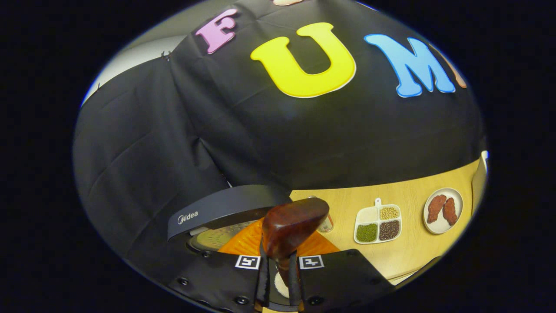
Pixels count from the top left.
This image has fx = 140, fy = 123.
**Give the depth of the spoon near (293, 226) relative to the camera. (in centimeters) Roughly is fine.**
7

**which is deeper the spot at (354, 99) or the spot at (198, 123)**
spot at (198, 123)

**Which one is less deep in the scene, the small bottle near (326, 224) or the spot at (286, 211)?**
spot at (286, 211)

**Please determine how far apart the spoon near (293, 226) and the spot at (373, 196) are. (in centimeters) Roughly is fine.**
56

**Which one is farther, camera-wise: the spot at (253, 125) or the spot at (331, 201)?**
spot at (253, 125)

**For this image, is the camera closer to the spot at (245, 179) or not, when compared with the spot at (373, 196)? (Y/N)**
N

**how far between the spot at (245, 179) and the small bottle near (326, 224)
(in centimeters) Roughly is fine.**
66

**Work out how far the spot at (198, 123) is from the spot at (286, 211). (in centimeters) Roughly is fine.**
88

